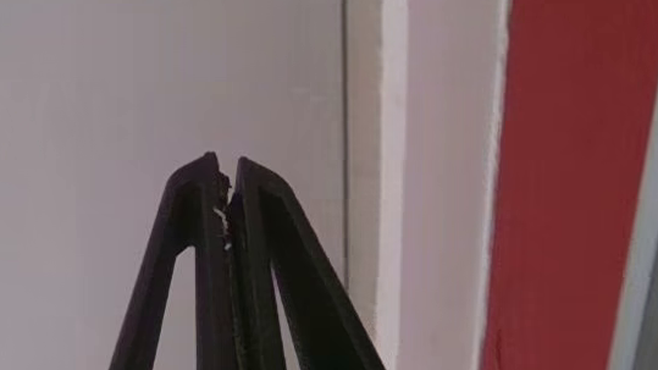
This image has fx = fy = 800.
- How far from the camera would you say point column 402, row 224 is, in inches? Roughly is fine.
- About 29 inches.
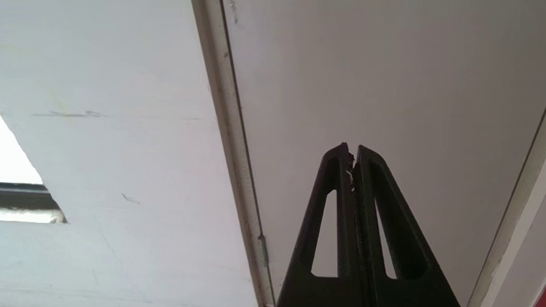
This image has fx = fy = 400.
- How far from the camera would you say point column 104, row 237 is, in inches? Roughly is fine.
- About 37 inches.
